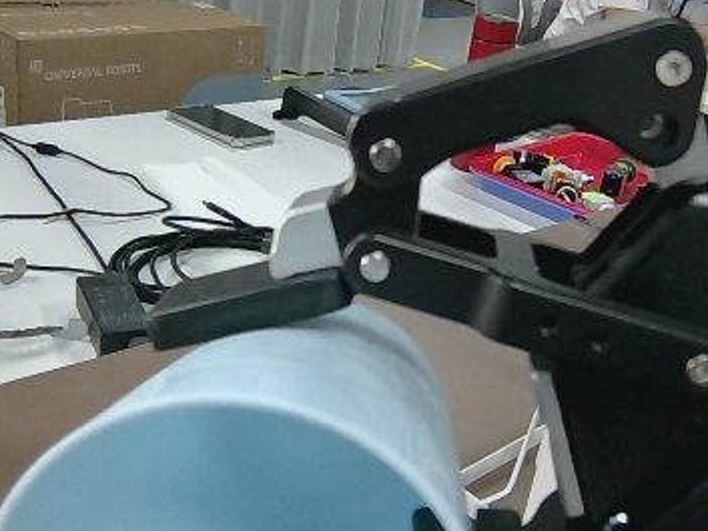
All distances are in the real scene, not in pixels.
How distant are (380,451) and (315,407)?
11 millimetres

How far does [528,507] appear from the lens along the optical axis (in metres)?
0.548

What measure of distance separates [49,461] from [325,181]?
1.107 meters

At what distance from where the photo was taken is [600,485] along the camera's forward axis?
0.556 feet

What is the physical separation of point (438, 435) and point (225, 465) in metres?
0.057

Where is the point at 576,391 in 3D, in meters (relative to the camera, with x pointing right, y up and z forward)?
(0.040, -0.023, 0.165)

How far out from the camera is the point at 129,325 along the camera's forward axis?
0.797m

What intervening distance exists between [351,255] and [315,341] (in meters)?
0.017

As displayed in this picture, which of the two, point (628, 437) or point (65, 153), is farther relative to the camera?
point (65, 153)

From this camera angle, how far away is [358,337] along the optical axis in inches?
7.00

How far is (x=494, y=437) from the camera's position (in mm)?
636

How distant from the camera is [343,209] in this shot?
0.540ft

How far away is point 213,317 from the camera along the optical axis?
0.563ft

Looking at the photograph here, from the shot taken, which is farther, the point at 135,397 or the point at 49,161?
the point at 49,161

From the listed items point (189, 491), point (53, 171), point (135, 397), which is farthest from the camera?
point (53, 171)

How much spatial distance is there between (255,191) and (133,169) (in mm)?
164

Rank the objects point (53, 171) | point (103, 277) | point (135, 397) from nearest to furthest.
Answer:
point (135, 397) → point (103, 277) → point (53, 171)

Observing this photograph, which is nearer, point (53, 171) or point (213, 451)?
point (213, 451)

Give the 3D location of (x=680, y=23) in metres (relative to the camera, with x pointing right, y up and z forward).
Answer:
(0.053, 0.039, 0.147)

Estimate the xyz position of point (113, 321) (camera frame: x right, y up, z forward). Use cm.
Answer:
(-20.2, -4.7, 80.1)

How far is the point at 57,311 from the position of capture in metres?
0.860

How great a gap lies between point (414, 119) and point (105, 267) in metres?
0.835

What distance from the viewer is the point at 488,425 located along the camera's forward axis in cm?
64.8
